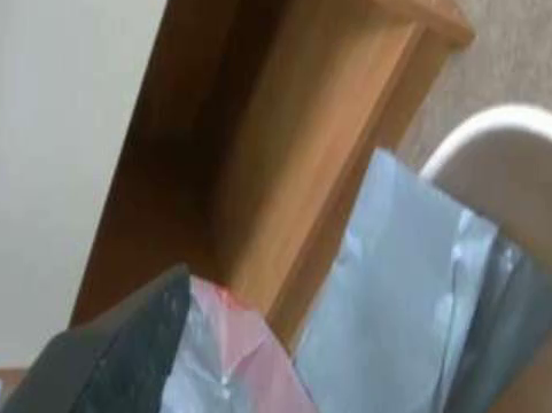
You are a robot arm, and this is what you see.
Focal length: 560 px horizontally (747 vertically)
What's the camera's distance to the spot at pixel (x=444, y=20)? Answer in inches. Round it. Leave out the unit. 20
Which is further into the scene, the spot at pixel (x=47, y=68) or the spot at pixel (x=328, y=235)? spot at pixel (x=328, y=235)
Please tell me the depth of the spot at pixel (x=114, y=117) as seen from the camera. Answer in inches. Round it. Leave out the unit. 19
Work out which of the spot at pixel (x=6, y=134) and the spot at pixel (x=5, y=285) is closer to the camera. spot at pixel (x=6, y=134)
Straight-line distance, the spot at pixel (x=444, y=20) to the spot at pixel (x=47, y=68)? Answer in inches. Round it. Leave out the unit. 13
